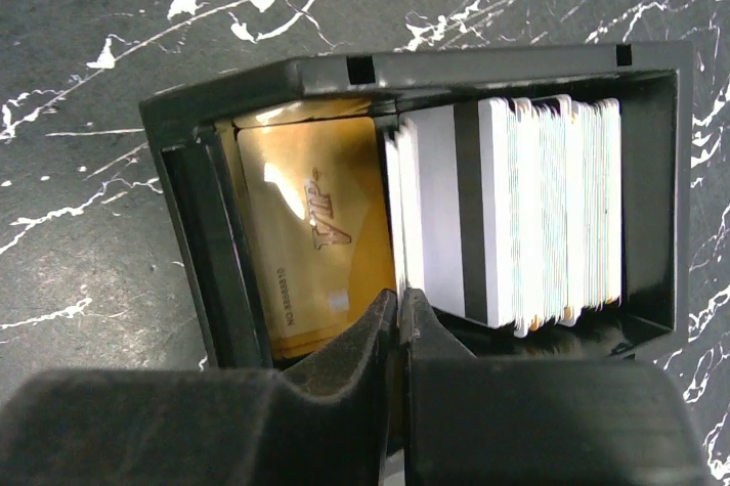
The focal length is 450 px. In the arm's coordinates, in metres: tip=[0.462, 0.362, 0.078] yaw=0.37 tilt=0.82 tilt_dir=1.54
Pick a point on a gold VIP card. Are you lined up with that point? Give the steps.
Gold VIP card: at (309, 236)
Where the gripper would land if lowered vertically: (361, 273)
Offset right in the image ≈ -0.022 m
Offset up in the image ≈ 0.017 m
Image right, in the arm's axes = (cos(yaw), sin(yaw)) = (cos(0.37), sin(0.37)) = (0.932, 0.362)
Image up, in the arm's axes = (-sin(yaw), cos(yaw)) = (-0.362, 0.932)
Move = offset right × image right + offset up × image up = -0.022 × (0.932, 0.362) + 0.017 × (-0.362, 0.932) = (-0.027, 0.008) m
Target = tip + move = (0.462, 0.362) + (-0.027, 0.008) = (0.435, 0.370) m
Length of the move = √((-0.027)² + 0.008²) = 0.028 m
Lined up (within 0.02 m)? 0.028 ≥ 0.02, so no
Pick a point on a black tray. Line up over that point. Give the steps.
Black tray: at (657, 190)
Where the gripper would land if lowered vertically: (361, 273)
Offset right in the image ≈ 0.105 m
Offset up in the image ≈ 0.035 m
Image right, in the arm's axes = (cos(yaw), sin(yaw)) = (cos(0.37), sin(0.37)) = (0.932, 0.362)
Image up, in the arm's axes = (-sin(yaw), cos(yaw)) = (-0.362, 0.932)
Move = offset right × image right + offset up × image up = 0.105 × (0.932, 0.362) + 0.035 × (-0.362, 0.932) = (0.085, 0.071) m
Target = tip + move = (0.462, 0.362) + (0.085, 0.071) = (0.547, 0.433) m
Length of the move = √(0.085² + 0.071²) = 0.111 m
Already lined up (within 0.02 m)? 0.111 ≥ 0.02, so no
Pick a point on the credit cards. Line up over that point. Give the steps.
Credit cards: at (519, 210)
Where the gripper would land if lowered vertically: (361, 273)
Offset right in the image ≈ 0.046 m
Offset up in the image ≈ 0.028 m
Image right, in the arm's axes = (cos(yaw), sin(yaw)) = (cos(0.37), sin(0.37)) = (0.932, 0.362)
Image up, in the arm's axes = (-sin(yaw), cos(yaw)) = (-0.362, 0.932)
Move = offset right × image right + offset up × image up = 0.046 × (0.932, 0.362) + 0.028 × (-0.362, 0.932) = (0.033, 0.043) m
Target = tip + move = (0.462, 0.362) + (0.033, 0.043) = (0.495, 0.405) m
Length of the move = √(0.033² + 0.043²) = 0.054 m
Already lined up (within 0.02 m)? 0.054 ≥ 0.02, so no
